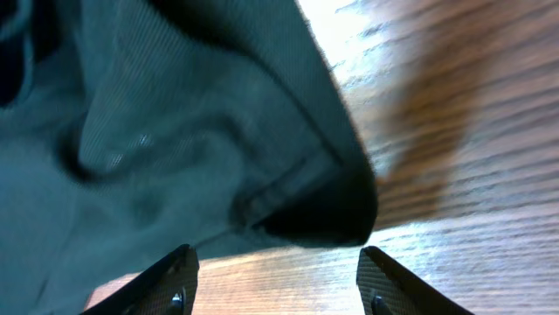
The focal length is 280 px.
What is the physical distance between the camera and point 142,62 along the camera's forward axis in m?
0.096

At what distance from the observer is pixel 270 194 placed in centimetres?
11.2

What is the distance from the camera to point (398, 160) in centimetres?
9.0

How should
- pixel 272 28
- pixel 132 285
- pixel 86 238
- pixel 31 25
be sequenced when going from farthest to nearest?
pixel 86 238 → pixel 31 25 → pixel 272 28 → pixel 132 285

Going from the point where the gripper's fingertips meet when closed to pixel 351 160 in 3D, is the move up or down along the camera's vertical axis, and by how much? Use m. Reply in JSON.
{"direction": "up", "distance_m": 0.033}

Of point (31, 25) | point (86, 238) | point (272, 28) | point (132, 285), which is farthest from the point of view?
point (86, 238)

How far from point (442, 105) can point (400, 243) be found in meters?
0.052

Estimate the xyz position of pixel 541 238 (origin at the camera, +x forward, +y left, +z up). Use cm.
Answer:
(8.5, -8.0, -2.5)

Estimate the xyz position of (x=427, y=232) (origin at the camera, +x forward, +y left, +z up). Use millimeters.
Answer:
(97, -52, -26)

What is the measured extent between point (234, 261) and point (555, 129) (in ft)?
0.426

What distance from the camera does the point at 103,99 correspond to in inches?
4.36

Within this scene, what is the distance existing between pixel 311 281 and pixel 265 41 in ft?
0.337

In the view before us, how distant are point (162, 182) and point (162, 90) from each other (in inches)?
1.76

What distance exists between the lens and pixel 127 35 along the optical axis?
0.095m

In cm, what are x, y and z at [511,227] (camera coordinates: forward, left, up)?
(8.7, -7.3, -2.2)

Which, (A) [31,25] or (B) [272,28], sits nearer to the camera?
(B) [272,28]

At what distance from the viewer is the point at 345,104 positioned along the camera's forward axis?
8.7 centimetres

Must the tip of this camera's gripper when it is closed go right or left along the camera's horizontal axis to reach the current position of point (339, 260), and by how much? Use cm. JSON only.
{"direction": "right", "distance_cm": 2.6}

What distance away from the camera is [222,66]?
0.093 metres

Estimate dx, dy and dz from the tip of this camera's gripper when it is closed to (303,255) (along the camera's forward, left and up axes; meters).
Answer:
(0.028, -0.012, -0.008)

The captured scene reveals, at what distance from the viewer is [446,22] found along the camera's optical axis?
70 millimetres

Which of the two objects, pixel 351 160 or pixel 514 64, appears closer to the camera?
pixel 514 64

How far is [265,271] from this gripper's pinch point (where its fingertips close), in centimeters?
4.7

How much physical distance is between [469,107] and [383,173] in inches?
1.22

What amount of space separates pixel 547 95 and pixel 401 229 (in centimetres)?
5.6

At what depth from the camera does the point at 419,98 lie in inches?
3.13

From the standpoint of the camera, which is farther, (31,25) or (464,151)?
(31,25)
